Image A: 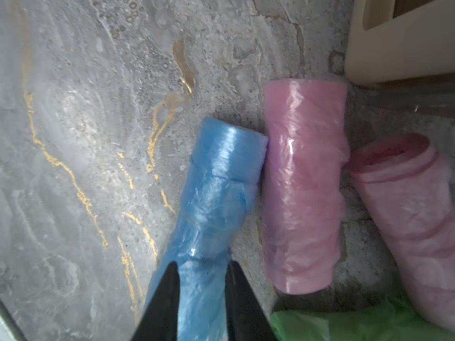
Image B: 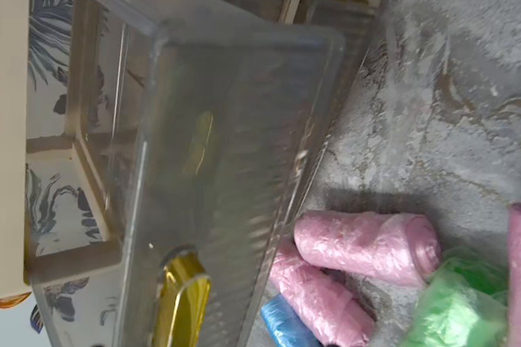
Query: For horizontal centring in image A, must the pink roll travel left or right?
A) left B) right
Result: A
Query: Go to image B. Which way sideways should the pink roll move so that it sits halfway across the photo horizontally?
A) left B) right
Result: A
